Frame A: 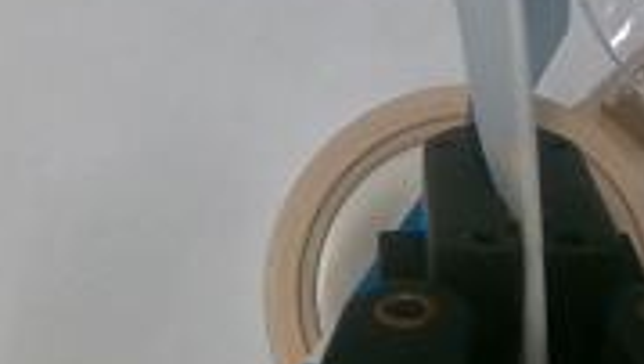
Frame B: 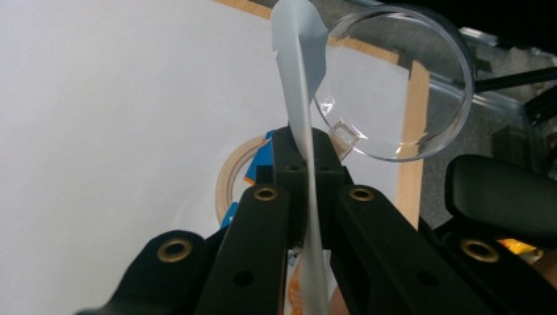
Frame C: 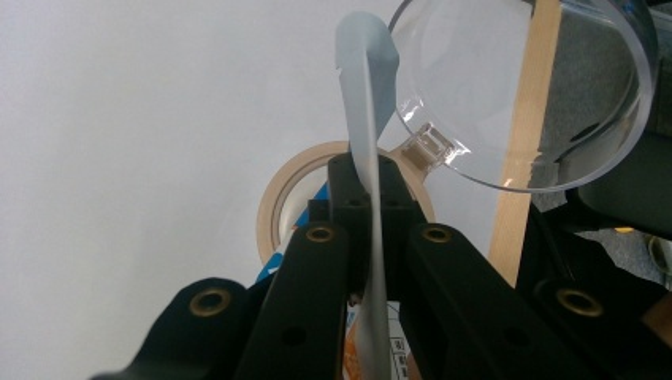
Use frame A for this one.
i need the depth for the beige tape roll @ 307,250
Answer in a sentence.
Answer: The depth at the beige tape roll @ 307,250 is 14.8cm.
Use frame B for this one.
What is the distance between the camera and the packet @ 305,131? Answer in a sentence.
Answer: The camera's distance to the packet @ 305,131 comes out to 9.6cm.
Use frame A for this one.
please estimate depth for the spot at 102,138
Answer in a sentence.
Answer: Seen from the camera, the spot at 102,138 lies at a depth of 24.9cm.
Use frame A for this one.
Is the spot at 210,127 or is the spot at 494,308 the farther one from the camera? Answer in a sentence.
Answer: Between the spot at 210,127 and the spot at 494,308, the more distant from the lens is the spot at 210,127.
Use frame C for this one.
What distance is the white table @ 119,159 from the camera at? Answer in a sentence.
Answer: Along the camera's viewing axis, the white table @ 119,159 is 23.6cm out.
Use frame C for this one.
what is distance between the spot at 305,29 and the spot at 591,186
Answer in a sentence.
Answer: The direct distance between the spot at 305,29 and the spot at 591,186 works out to 28.5cm.
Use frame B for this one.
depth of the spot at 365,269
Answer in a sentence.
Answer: From the lens, the spot at 365,269 is about 6.1cm away.
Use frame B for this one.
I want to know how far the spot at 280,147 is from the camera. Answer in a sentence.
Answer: The spot at 280,147 appears at a camera distance of 10.2cm.
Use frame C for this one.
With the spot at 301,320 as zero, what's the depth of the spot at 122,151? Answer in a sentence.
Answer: The spot at 122,151 is more remote from the camera than the spot at 301,320 by 18.2cm.
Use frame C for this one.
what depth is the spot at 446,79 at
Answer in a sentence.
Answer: Relative to the camera, the spot at 446,79 sits at a depth of 27.6cm.
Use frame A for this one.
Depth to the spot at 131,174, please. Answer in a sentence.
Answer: The spot at 131,174 appears at a camera distance of 24.7cm.
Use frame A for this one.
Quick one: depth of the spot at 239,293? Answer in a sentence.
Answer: Measured from the camera, the spot at 239,293 is 24.0cm away.
